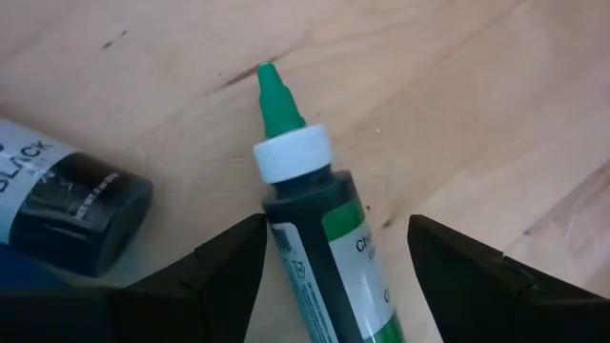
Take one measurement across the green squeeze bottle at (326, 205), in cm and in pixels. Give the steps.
Actual size ≈ 3.1 cm
Endpoints: (270, 225), (357, 194)
Size in the image = √((357 - 270)² + (225 - 194)²) = 92 px
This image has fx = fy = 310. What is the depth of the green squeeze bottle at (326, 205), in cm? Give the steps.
Distance = focal length · actual size / size in the image = 310 · 3.1 / 92 = 10.4 cm
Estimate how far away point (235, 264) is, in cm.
7.5
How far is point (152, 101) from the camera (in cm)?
12.0
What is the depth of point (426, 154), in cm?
14.5
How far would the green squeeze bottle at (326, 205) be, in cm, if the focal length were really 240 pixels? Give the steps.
Distance = focal length · actual size / size in the image = 240 · 3.1 / 92 = 8.1 cm
